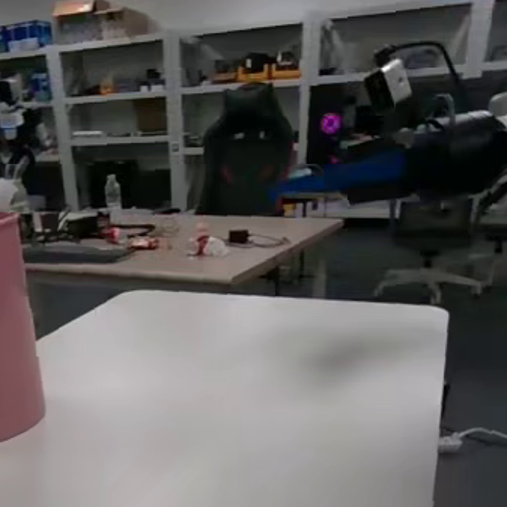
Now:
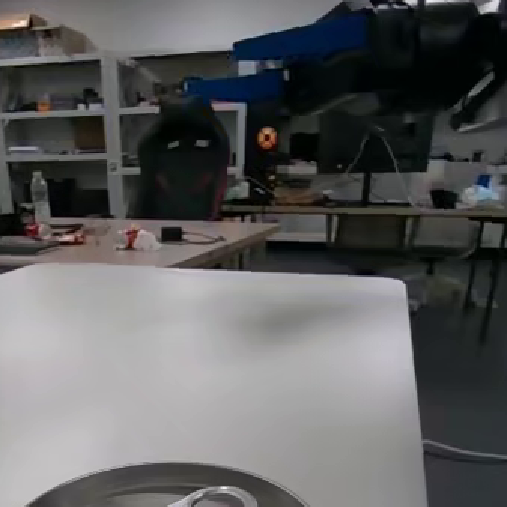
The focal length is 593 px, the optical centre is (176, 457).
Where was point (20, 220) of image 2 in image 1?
[97, 224]
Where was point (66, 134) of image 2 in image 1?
[129, 116]
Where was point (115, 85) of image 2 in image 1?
[177, 65]
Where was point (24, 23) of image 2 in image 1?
[88, 7]
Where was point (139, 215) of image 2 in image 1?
[205, 210]
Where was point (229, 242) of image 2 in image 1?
[293, 245]
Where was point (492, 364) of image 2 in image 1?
out of view
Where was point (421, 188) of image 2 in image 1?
hidden
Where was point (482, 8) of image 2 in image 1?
[504, 118]
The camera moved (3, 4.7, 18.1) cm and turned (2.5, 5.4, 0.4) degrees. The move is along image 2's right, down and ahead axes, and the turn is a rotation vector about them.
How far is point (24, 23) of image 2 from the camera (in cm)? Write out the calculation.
Match in image 1: (88, 7)
Lens distortion: too large to triangulate
Depth by eye ~ 624.7 cm
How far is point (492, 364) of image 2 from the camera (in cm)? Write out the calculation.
Match in image 1: out of view, so can't triangulate
Depth by eye ~ 314.5 cm
